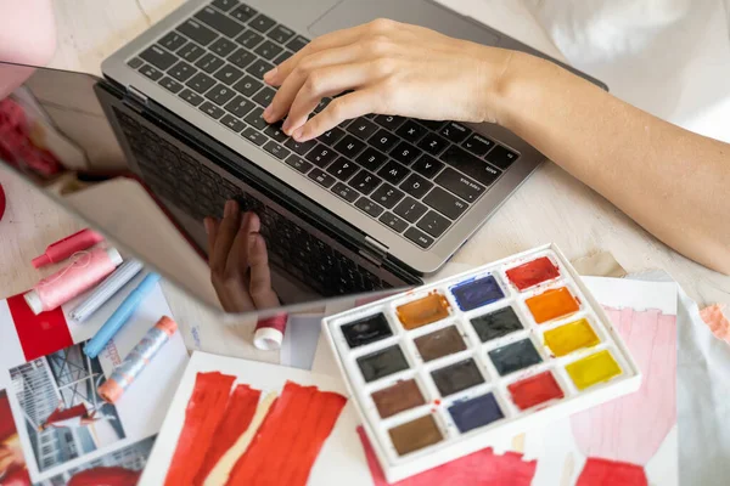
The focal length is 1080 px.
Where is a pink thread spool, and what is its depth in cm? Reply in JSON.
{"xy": [73, 278], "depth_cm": 76.0}
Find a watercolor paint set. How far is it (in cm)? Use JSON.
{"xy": [478, 359], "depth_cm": 69.6}
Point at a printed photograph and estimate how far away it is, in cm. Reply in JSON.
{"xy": [65, 407], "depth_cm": 71.8}
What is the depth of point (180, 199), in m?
0.80
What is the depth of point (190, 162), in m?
0.83
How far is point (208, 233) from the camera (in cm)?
77.3
